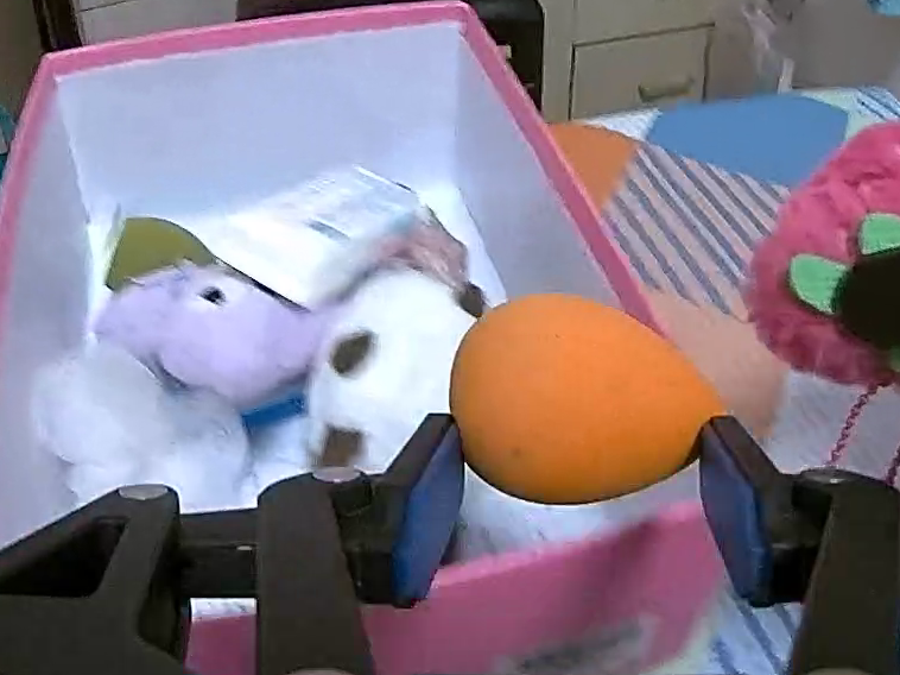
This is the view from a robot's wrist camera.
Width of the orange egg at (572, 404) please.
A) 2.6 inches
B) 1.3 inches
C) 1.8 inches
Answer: C
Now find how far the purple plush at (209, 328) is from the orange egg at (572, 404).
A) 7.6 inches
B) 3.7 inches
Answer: A
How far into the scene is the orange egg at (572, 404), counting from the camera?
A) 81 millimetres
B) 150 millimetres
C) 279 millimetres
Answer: B
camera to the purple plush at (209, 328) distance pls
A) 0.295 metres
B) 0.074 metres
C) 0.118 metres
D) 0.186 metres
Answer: A
